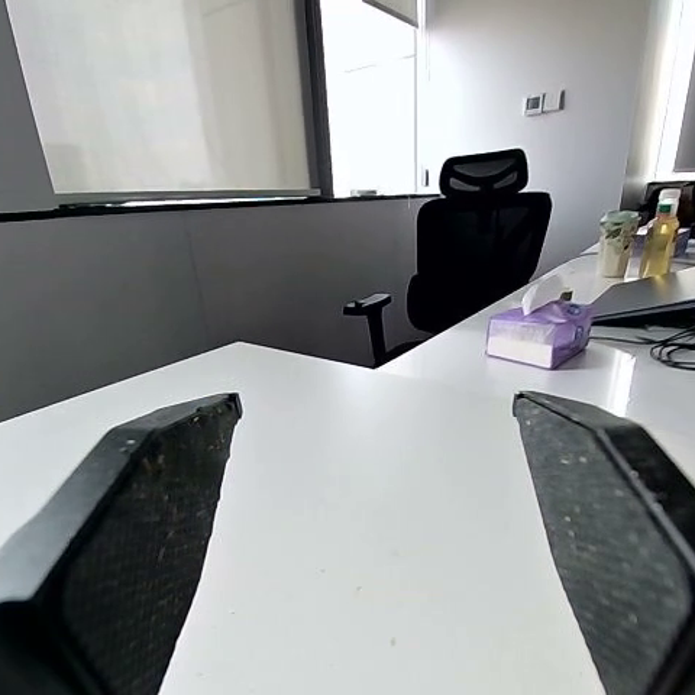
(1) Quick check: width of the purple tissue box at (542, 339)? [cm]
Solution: ~7.8 cm
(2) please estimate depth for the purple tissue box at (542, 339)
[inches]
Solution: ~21.8 in
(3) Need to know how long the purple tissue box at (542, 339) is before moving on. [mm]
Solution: ~130 mm
